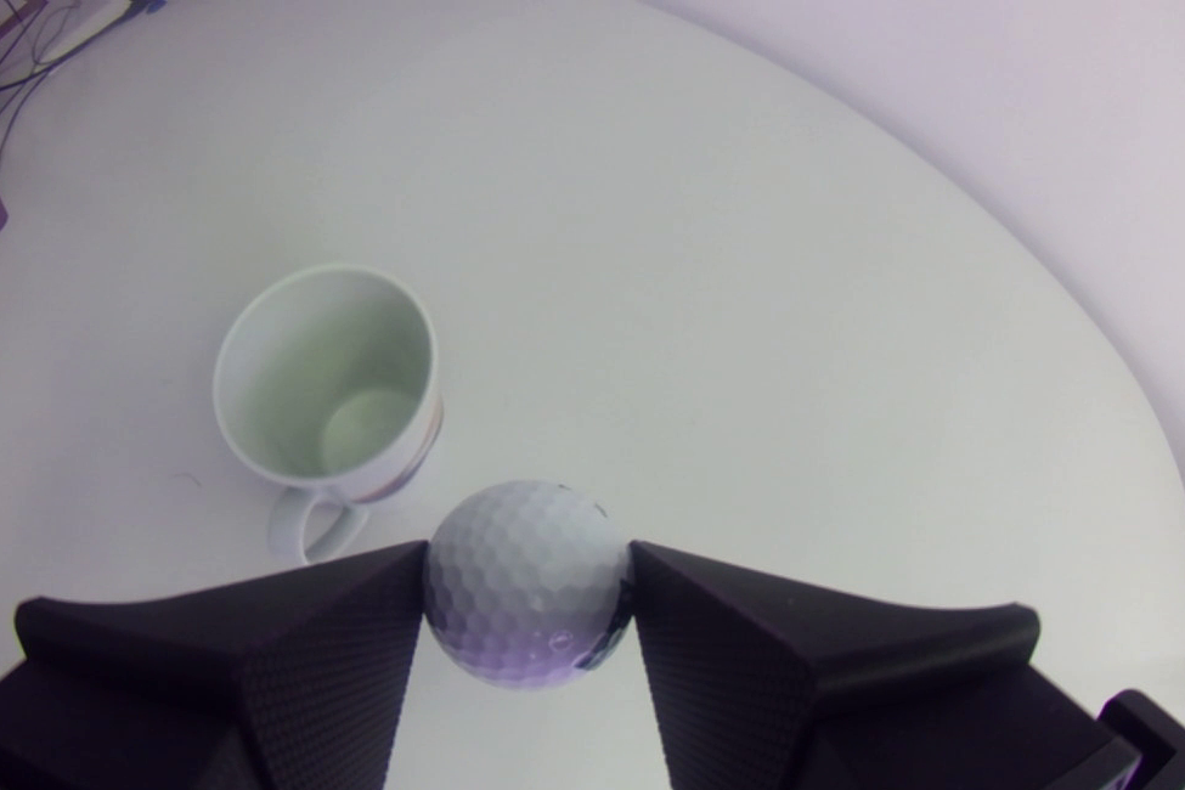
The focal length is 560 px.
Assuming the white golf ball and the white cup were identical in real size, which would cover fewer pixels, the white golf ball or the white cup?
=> The white cup.
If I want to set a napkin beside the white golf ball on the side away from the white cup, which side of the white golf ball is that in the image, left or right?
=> Right.
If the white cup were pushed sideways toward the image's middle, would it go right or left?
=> Right.
